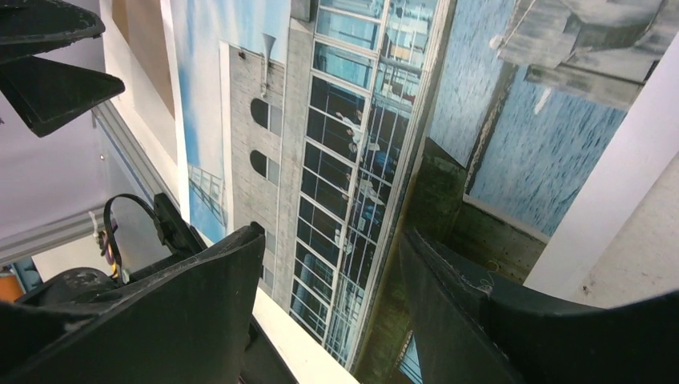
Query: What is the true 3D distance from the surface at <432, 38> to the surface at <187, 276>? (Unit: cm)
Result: Roughly 11.1 cm.
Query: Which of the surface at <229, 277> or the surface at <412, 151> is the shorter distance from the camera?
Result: The surface at <229, 277>.
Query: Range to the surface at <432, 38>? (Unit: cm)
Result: Roughly 12.4 cm.
